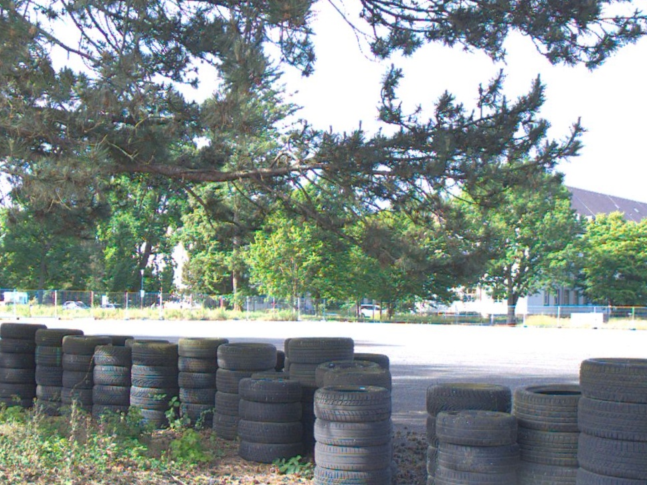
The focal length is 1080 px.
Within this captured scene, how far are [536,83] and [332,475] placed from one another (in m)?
5.22

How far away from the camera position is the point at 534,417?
783cm

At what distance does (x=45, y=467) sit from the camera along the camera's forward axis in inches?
321

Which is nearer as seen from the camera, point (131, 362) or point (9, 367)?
point (131, 362)

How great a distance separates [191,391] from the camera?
1213 centimetres

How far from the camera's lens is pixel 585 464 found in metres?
7.54

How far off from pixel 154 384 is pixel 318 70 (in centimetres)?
400

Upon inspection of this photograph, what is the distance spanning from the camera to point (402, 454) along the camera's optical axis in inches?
413

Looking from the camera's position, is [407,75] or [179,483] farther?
[407,75]

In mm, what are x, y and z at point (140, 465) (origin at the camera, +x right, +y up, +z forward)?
(-1524, -1777, 8881)

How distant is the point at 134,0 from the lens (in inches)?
162

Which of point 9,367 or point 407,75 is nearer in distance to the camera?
point 407,75

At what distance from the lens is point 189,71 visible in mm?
15102

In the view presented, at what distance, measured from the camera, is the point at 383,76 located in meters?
11.5

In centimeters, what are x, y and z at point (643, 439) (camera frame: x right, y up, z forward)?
(204, -120, 701)

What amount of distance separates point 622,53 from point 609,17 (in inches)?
15.1

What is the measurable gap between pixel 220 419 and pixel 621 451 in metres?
5.57

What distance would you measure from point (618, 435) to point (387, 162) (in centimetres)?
563

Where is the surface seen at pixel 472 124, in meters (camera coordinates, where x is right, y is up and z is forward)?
(1.53, 1.16, 11.43)

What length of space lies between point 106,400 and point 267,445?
3406 mm

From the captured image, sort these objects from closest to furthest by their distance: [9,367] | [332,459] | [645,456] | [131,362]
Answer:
[645,456] → [332,459] → [131,362] → [9,367]

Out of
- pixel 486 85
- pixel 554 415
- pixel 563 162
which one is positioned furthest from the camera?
pixel 486 85

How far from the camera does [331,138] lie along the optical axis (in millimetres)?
10692
